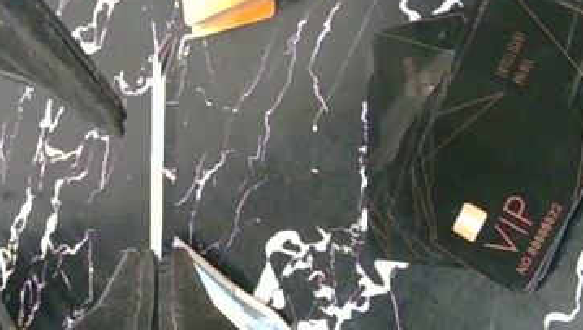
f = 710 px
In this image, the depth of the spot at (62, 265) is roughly 43 cm.
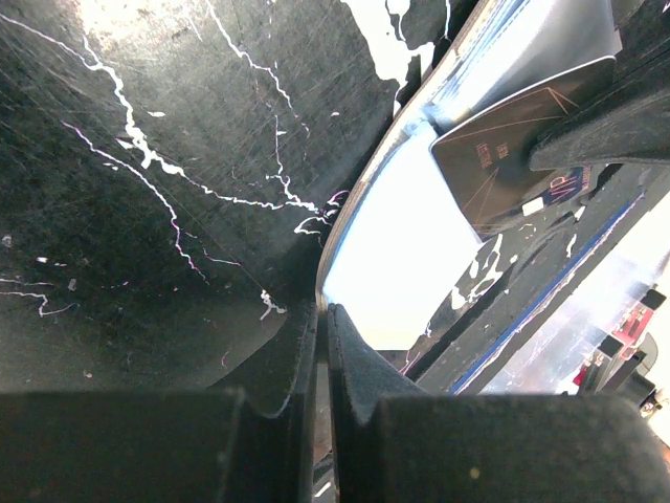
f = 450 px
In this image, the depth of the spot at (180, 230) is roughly 11 cm.
